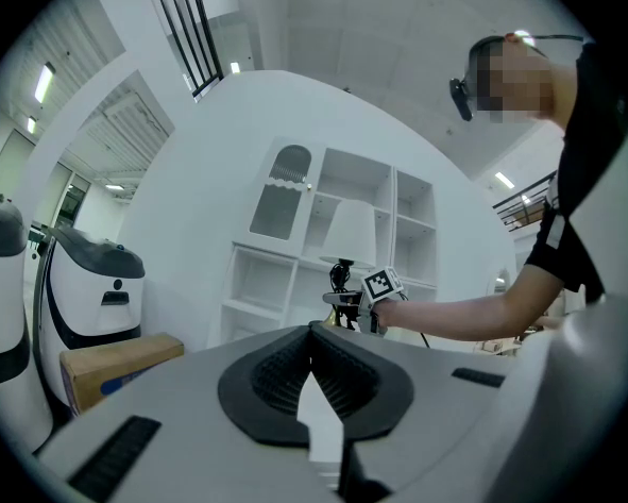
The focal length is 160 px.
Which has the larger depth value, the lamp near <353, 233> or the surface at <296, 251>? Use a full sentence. Between the lamp near <353, 233> and the surface at <296, 251>, the more distant from the lens is the surface at <296, 251>.
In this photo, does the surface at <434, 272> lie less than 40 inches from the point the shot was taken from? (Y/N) Y
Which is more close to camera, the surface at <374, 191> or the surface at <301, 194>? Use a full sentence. Of the surface at <374, 191> and the surface at <301, 194>, the one in front from the camera's view is the surface at <301, 194>.
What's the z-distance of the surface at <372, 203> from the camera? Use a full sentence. The estimated depth of the surface at <372, 203> from the camera is 40.9 inches.
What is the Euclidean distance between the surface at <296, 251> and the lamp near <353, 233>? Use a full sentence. Going straight from the surface at <296, 251> to the lamp near <353, 233> covers 13.0 inches.
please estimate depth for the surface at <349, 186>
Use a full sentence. The distance from the camera to the surface at <349, 186> is 41.4 inches.
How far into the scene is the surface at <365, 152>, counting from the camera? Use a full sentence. Seen from the camera, the surface at <365, 152> lies at a depth of 47.9 inches.
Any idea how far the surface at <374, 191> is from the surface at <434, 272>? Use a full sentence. As the crow flies, the surface at <374, 191> to the surface at <434, 272> is 25.9 inches.
